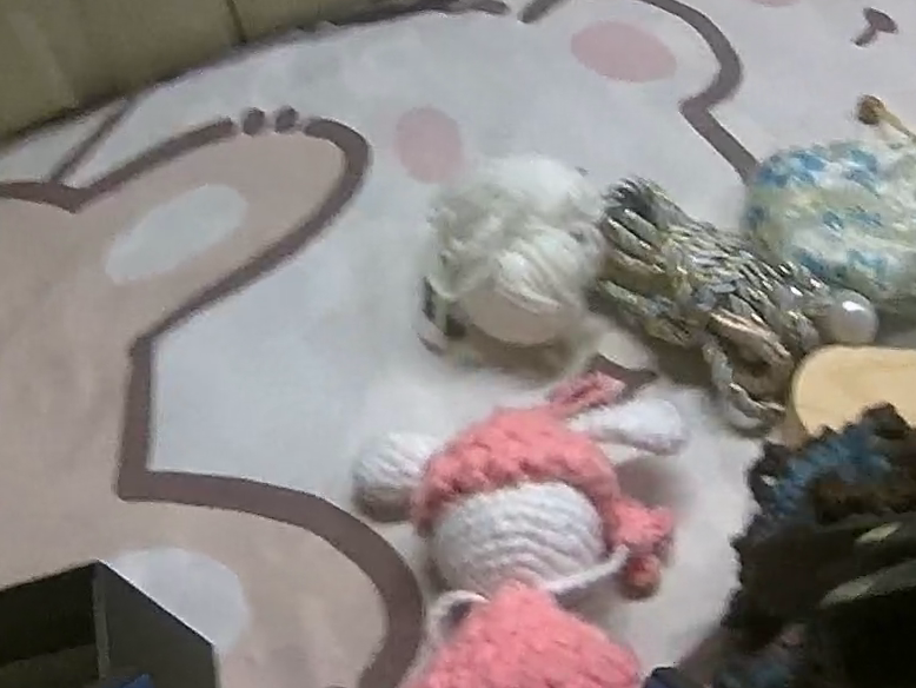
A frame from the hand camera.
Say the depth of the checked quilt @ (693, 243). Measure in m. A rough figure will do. not found
For a two-finger grasp, how wide is the white yarn pompom (m)? A rough figure will do. approximately 0.05 meters
Point to the mat. (213, 372)
Give the pixel coordinates of a blue-patterned drawstring pouch. (873, 231)
Locate the pink-and-white crocheted doll and estimate the distance from the camera (m). (519, 561), 0.22 meters
